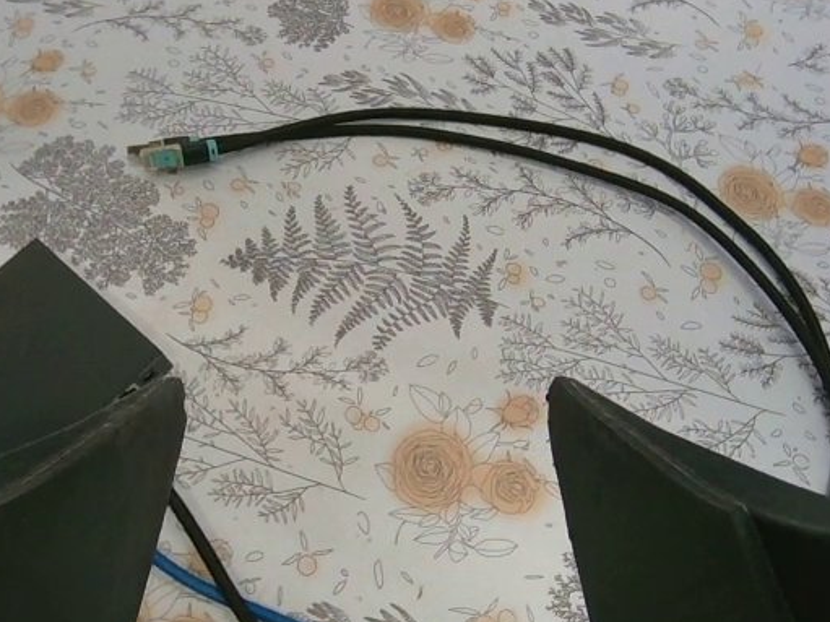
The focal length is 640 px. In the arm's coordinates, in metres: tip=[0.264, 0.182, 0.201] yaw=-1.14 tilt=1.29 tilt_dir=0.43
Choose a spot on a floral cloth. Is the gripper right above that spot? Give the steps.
Floral cloth: at (367, 309)
Spot straight below the gripper: (367, 501)
Error right in the picture ~ -0.001 m
Error up in the picture ~ 0.104 m
Picture right, in the arm's axes = (cos(yaw), sin(yaw)) = (cos(-1.14), sin(-1.14)) = (0.418, -0.909)
Picture up, in the arm's axes = (-sin(yaw), cos(yaw)) = (0.909, 0.418)
Move = error right * picture right + error up * picture up = -0.001 * (0.418, -0.909) + 0.104 * (0.909, 0.418) = (0.094, 0.044) m
Goal = tip + move = (0.264, 0.182) + (0.094, 0.044) = (0.358, 0.226) m
Distance to move = sqrt(0.094**2 + 0.044**2) = 0.104 m
Lined up (within 0.02 m)? 0.104 >= 0.02, so no
